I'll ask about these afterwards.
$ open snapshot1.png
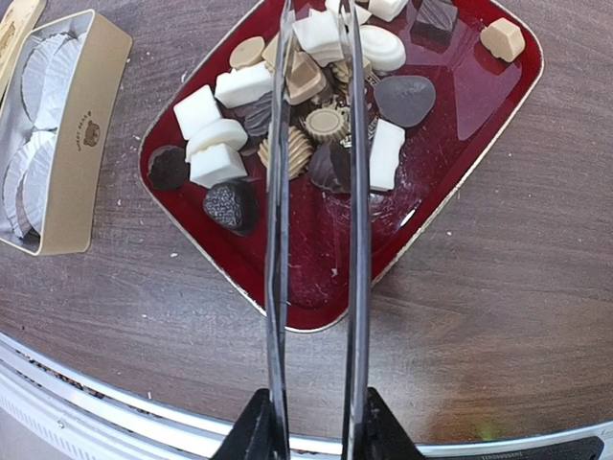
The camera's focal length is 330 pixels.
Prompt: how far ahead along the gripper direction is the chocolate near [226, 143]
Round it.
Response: Approximately 0.12 m

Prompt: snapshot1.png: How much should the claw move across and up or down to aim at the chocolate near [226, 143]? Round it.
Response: Left 0.05 m, then up 0.06 m

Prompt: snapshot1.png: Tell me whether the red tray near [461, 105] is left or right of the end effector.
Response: Right

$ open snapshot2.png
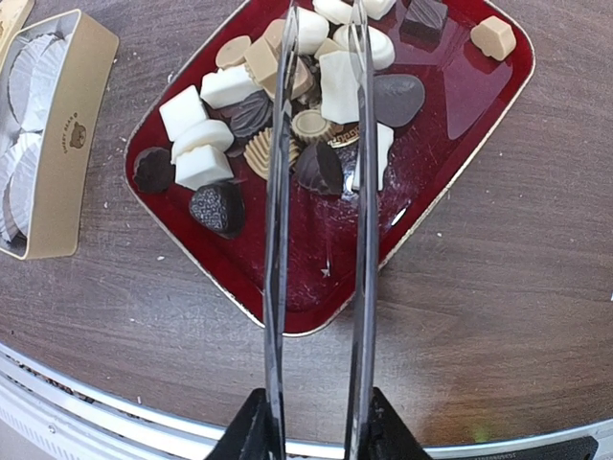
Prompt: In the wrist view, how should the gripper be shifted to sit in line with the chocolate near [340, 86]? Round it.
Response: Right 0.01 m, then up 0.09 m

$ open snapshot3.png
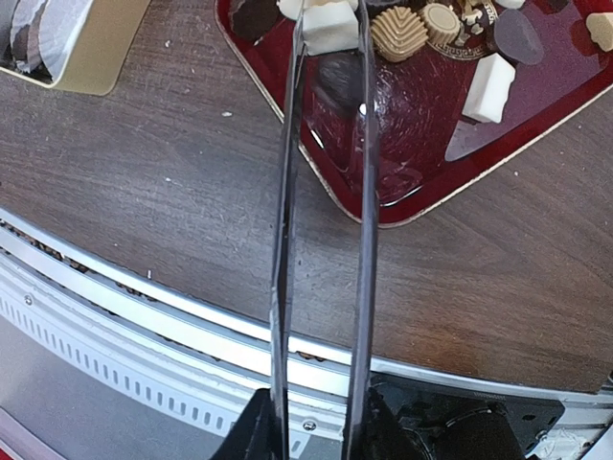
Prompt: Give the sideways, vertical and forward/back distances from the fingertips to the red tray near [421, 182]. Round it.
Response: Right 0.06 m, then up 0.04 m, then forward 0.11 m

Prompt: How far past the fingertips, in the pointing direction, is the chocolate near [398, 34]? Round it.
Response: Approximately 0.10 m

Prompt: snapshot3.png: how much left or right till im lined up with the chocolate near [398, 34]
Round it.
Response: Right 0.04 m

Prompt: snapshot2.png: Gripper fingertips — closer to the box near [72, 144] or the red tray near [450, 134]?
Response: The red tray

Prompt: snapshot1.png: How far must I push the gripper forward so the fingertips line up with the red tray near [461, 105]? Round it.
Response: Approximately 0.12 m

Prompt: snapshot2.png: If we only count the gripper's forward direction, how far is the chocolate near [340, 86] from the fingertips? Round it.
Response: Approximately 0.11 m

